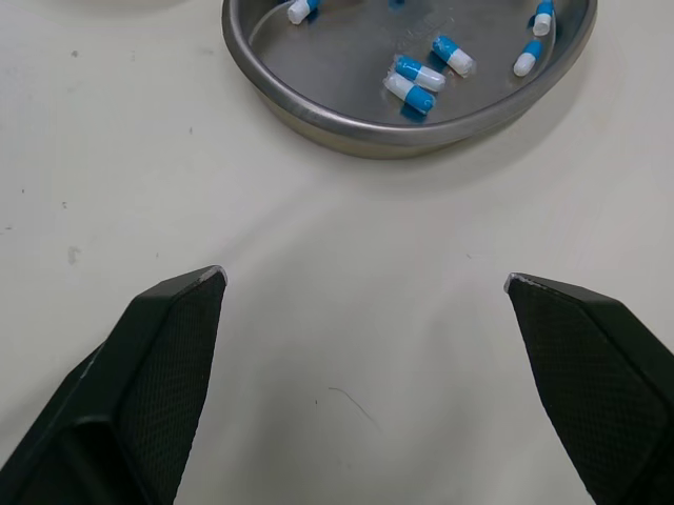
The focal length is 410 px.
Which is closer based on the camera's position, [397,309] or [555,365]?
[555,365]

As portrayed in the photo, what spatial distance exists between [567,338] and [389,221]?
0.08 meters

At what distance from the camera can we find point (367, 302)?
0.14 metres

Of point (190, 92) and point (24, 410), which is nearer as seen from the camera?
point (24, 410)

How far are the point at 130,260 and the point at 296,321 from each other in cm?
5.9

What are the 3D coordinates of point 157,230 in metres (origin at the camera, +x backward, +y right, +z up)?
(-0.142, -0.061, 0.007)

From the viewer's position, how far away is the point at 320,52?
17.5 cm

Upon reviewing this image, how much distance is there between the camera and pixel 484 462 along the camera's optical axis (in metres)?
0.12

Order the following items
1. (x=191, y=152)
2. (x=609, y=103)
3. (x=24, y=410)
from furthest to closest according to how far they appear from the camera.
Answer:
(x=609, y=103)
(x=191, y=152)
(x=24, y=410)

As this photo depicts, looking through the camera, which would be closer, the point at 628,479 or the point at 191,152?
the point at 628,479

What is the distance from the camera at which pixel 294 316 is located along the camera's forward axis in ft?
0.44

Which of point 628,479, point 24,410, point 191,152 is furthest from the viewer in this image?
point 191,152

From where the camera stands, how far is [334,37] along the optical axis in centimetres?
18.0

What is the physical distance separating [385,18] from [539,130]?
8.7 centimetres

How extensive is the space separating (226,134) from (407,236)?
0.08 metres

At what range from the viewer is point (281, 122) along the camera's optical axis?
0.532ft

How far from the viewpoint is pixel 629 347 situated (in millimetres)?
64

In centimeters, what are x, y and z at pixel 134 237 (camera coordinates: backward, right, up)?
(-14.0, -6.8, 0.5)

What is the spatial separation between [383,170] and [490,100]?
0.194 feet

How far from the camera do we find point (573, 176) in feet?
0.55

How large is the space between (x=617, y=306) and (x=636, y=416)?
20 mm

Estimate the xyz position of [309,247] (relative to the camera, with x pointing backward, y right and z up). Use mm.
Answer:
(-145, -9, 2)

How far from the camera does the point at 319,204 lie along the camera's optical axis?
152 millimetres
